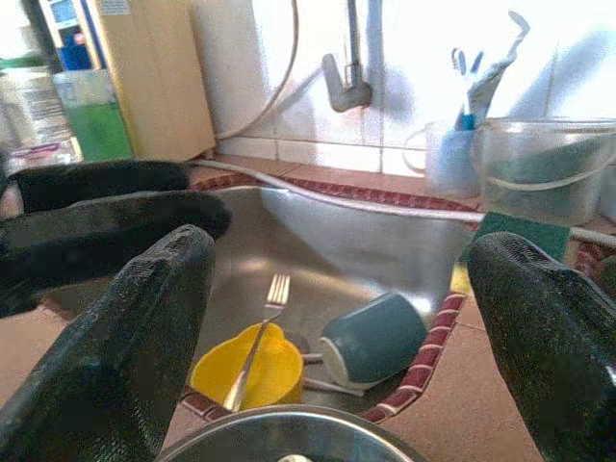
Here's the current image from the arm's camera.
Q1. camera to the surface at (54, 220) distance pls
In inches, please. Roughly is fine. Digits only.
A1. 5

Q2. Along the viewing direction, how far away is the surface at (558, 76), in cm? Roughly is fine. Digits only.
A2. 39

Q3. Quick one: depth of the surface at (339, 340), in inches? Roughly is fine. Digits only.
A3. 15

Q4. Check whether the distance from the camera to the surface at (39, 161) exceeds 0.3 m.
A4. yep

